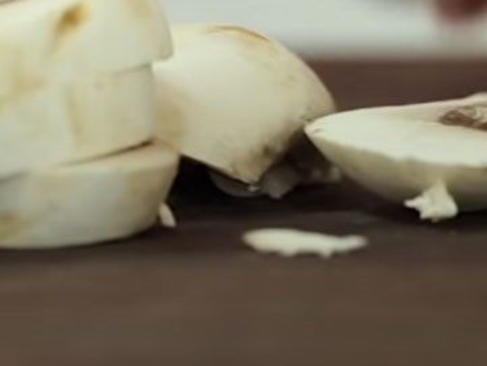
- the small mushroom crumb at (301, 242) camera depth: 381mm
- the surface at (149, 145) distance to camera: 393mm
- sensor-to-surface at (73, 305) distance: 357mm
